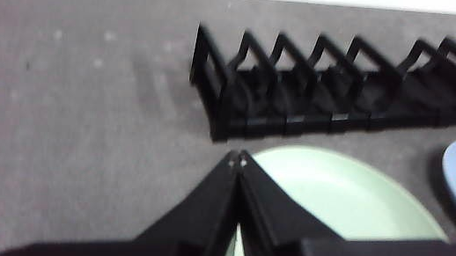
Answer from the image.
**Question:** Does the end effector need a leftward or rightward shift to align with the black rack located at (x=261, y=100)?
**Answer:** Right

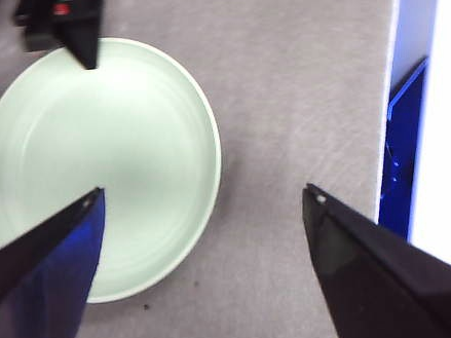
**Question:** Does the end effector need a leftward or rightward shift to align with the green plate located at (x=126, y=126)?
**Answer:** Left

